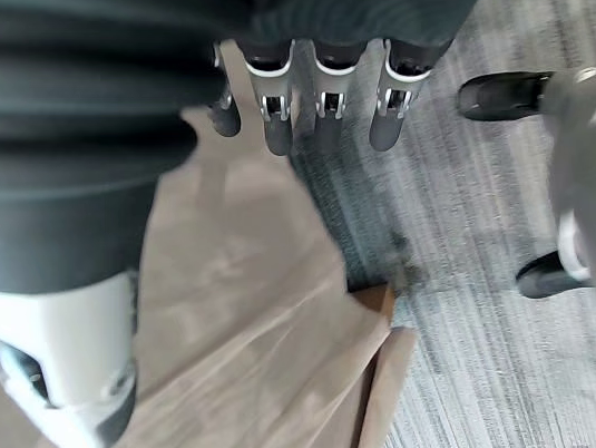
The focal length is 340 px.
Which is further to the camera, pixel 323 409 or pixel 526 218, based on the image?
pixel 526 218

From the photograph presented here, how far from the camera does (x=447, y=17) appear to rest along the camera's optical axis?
72 mm

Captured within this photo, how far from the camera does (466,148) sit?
0.547 m

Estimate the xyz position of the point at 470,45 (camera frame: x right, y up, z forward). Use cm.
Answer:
(25.8, 26.7, 50.2)

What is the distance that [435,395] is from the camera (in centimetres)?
68.9

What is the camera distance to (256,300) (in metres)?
0.275

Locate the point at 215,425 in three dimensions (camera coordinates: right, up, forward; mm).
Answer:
(-55, -134, 222)

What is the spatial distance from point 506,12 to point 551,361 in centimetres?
59.3

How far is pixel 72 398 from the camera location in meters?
0.063

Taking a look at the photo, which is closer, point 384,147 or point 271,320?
point 384,147

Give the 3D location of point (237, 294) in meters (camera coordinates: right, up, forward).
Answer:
(-0.048, -0.056, 0.266)

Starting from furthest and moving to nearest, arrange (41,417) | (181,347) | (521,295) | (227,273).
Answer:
(521,295), (227,273), (181,347), (41,417)

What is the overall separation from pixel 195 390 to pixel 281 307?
97 mm

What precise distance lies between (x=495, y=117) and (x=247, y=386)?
49.7 centimetres

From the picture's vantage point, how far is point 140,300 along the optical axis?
0.714ft

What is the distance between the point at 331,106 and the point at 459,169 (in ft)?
1.595

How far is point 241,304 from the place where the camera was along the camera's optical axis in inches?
10.38

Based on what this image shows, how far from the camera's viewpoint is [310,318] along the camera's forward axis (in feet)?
1.040

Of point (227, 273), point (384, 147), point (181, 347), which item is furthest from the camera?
point (227, 273)

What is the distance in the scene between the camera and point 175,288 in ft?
0.772

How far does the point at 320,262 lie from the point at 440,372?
0.486 meters

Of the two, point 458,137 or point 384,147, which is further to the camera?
point 458,137

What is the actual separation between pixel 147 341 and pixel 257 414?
9.8 centimetres
